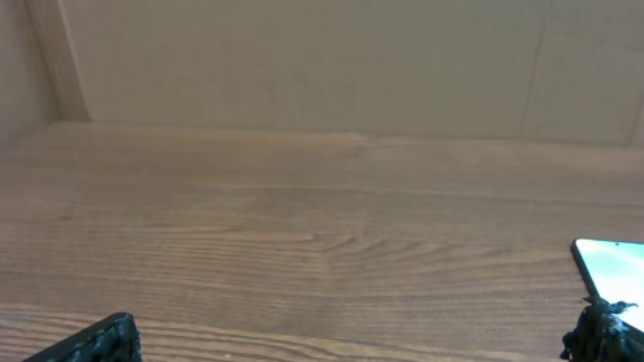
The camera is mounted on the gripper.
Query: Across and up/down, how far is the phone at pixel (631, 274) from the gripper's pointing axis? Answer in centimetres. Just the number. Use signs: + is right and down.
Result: +23.7, +14.5
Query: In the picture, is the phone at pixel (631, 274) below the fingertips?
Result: no
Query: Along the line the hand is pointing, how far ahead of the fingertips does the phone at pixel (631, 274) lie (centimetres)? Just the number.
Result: 20.8
